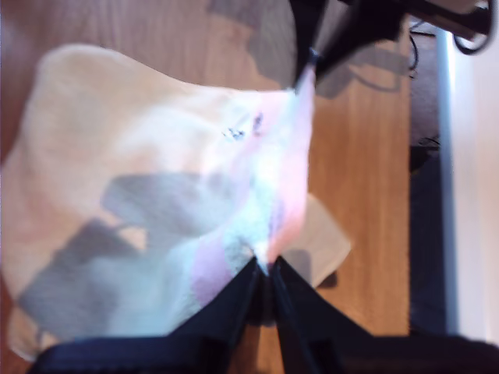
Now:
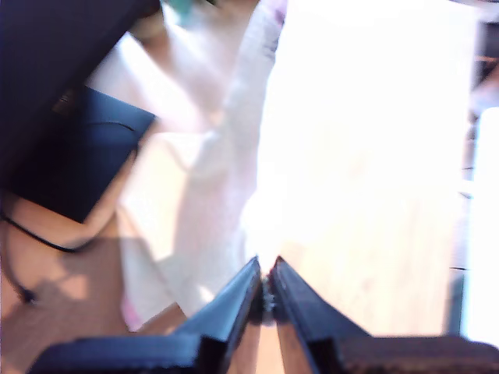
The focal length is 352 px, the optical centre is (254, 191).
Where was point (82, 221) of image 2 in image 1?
out of view
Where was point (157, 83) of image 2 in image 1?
out of view
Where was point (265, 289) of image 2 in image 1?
moved
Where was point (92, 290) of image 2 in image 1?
out of view
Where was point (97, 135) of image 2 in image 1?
out of view
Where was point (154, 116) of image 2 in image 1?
out of view
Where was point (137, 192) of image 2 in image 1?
out of view
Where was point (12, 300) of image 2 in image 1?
out of view
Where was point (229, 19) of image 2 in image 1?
out of view
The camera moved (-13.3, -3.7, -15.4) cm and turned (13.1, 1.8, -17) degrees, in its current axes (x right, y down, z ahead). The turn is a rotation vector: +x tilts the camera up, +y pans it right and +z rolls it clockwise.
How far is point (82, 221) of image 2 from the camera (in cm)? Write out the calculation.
In image 1: out of view, so can't triangulate
Estimated depth ≈ 43.5 cm
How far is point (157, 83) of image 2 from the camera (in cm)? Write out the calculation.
In image 1: out of view, so can't triangulate
Estimated depth ≈ 54.2 cm
